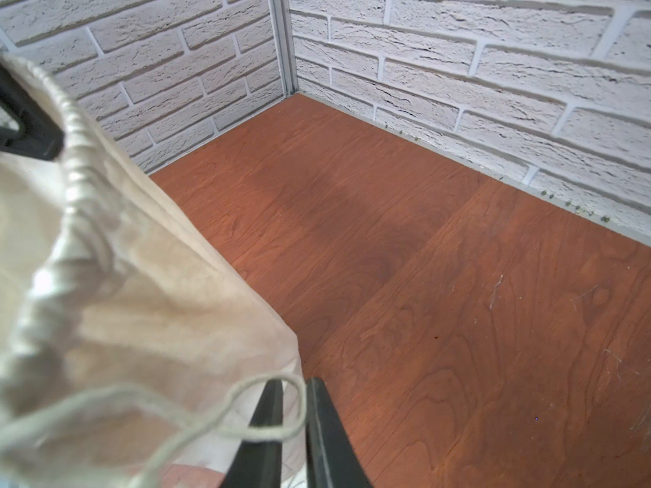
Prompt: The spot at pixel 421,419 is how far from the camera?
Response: About 0.289 metres.

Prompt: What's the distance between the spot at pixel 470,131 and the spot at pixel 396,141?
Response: About 0.127 metres.

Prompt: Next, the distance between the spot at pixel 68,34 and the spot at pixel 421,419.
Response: About 0.742 metres.

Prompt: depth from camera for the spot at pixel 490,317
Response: About 0.349 metres.

